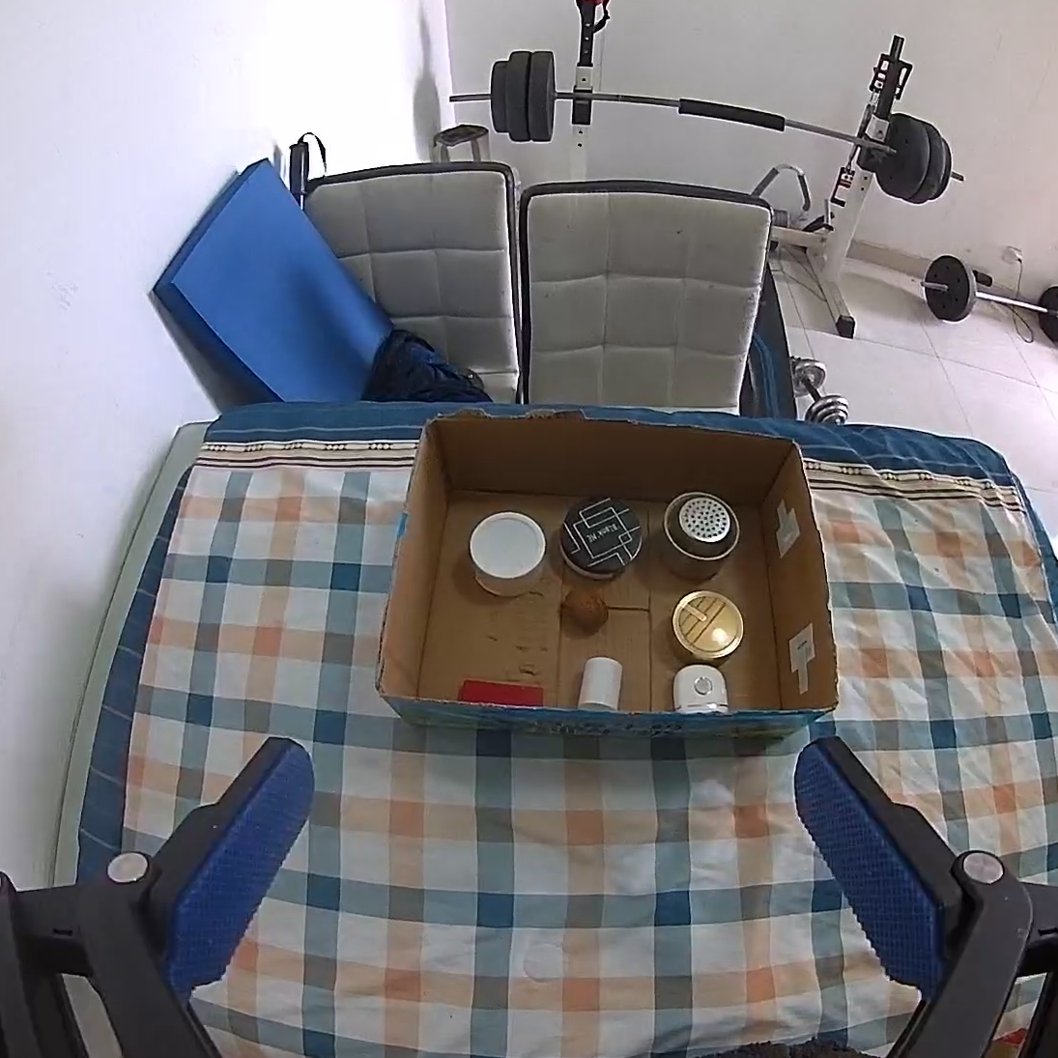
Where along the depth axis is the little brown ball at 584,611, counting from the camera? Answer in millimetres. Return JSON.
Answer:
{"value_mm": 507}
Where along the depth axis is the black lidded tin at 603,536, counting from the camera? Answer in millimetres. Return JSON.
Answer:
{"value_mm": 533}
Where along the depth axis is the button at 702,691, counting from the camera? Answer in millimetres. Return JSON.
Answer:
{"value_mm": 467}
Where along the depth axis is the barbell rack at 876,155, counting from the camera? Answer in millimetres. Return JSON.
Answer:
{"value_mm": 1369}
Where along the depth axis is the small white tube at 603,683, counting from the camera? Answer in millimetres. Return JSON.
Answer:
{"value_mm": 469}
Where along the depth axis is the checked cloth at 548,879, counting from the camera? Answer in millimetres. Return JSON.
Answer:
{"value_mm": 421}
